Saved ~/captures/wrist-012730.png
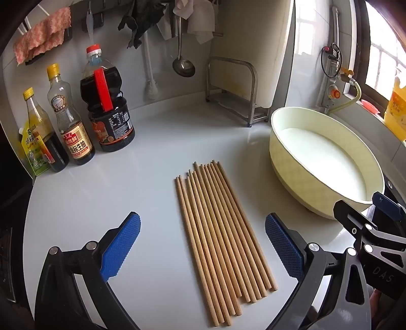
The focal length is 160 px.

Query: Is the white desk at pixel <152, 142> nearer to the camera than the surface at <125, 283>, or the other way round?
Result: surface at <125, 283>
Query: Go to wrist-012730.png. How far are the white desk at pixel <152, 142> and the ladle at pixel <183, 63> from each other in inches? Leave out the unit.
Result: 9.3
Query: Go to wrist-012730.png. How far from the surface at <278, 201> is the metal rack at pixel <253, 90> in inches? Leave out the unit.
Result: 10.0
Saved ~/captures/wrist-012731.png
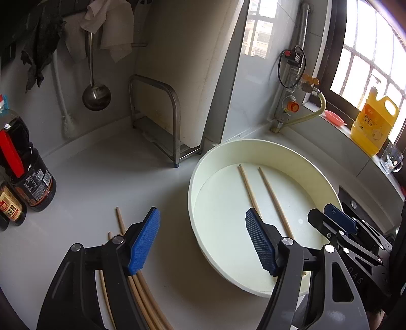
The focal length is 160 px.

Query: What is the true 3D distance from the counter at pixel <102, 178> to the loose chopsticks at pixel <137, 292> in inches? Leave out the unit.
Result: 9.5
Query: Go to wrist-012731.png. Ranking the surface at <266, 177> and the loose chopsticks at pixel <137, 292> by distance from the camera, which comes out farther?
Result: surface at <266, 177>
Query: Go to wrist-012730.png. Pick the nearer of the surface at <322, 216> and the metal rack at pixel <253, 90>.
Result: surface at <322, 216>
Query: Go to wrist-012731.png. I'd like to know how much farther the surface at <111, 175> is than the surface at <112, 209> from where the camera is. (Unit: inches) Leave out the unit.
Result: 2.0
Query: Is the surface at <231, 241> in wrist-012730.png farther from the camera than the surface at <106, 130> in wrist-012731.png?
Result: nope
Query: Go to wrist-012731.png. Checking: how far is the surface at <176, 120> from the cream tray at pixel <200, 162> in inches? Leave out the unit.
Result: 3.4
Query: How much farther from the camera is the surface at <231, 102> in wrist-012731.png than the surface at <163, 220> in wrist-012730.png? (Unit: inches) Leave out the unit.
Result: 2.4
